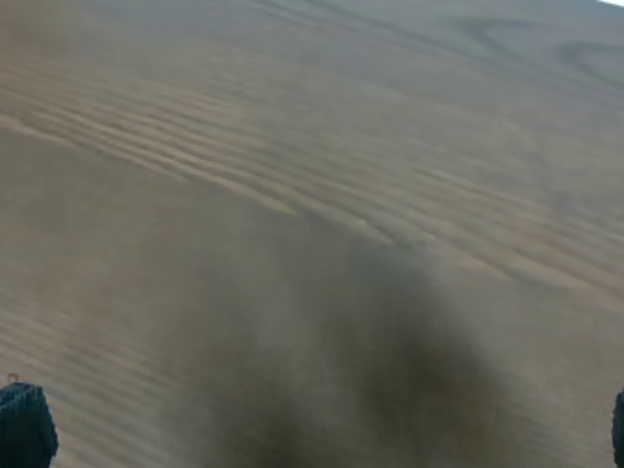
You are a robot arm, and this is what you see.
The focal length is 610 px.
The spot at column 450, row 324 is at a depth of 33.6 cm.
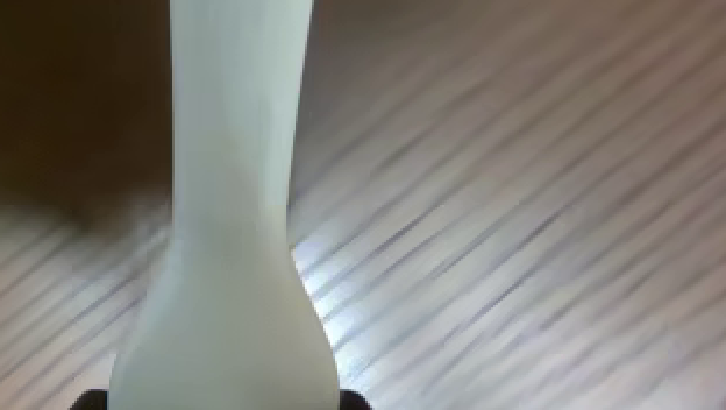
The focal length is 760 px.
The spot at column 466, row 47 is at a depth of 10.7 cm.
